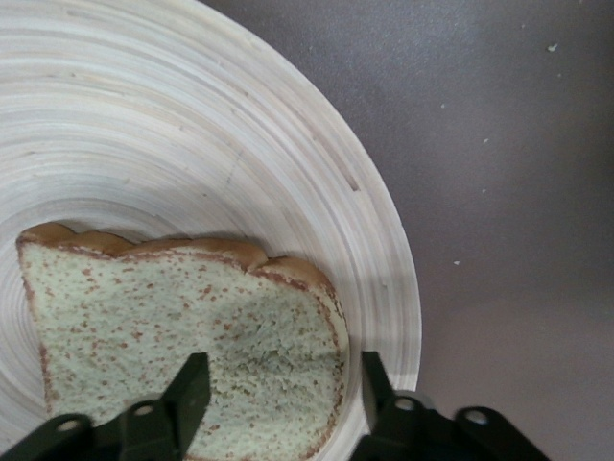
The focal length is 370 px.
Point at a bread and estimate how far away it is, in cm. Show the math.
Pixel: (183, 327)
Endpoints: (37, 333), (346, 362)
Apparent size = √((346 - 37)² + (362 - 333)²) = 310 px
Actual size ≈ 13.9 cm
Depth = focal length · actual size / apparent size = 370 · 13.9 / 310 = 16.6 cm
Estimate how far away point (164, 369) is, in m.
0.168
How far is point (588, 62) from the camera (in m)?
0.170
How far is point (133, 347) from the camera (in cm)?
16.6
